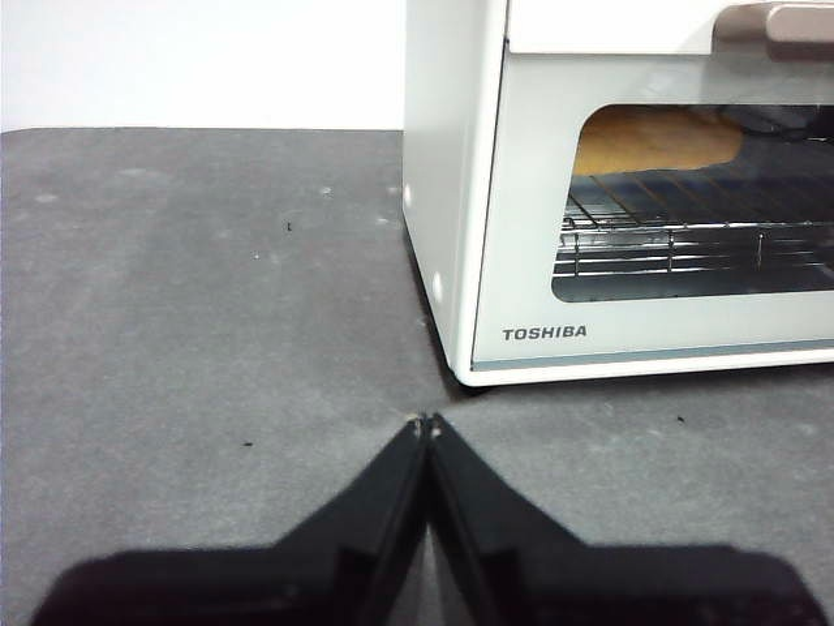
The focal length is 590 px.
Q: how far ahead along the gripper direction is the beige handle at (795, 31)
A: approx. 9.8cm
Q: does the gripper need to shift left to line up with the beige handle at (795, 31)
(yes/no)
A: no
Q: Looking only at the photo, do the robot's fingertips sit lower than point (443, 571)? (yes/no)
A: no
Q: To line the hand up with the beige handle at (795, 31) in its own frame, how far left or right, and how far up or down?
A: 11.4cm to the right and 8.9cm up
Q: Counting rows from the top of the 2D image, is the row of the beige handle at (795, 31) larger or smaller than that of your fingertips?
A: smaller
